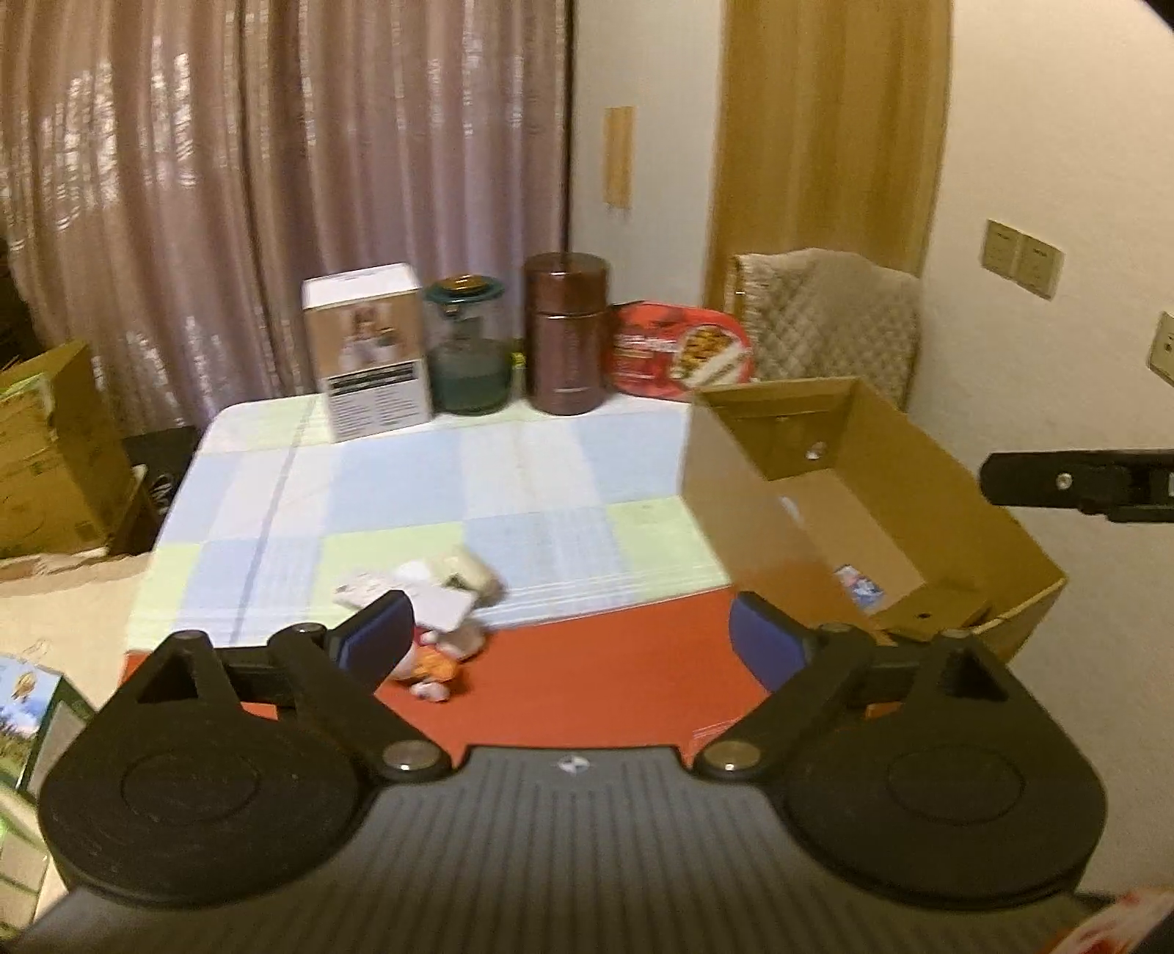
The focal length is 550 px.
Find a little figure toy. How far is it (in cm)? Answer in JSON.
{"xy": [442, 664], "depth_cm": 37.2}
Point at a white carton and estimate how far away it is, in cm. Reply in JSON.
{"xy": [371, 352], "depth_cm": 60.6}
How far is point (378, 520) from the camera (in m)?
0.541
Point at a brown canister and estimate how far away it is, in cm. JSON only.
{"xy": [563, 334], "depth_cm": 66.0}
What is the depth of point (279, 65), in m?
0.962
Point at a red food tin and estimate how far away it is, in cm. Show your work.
Pixel: (680, 355)
Opposite edges: (681, 401), (684, 306)
Size in the image = √((684 - 681)² + (401 - 306)²) = 95 px
Physical size ≈ 13.1 cm
Distance from the camera = focal length · physical size / size in the image = 550 · 13.1 / 95 = 75.8 cm
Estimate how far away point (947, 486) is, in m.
0.439
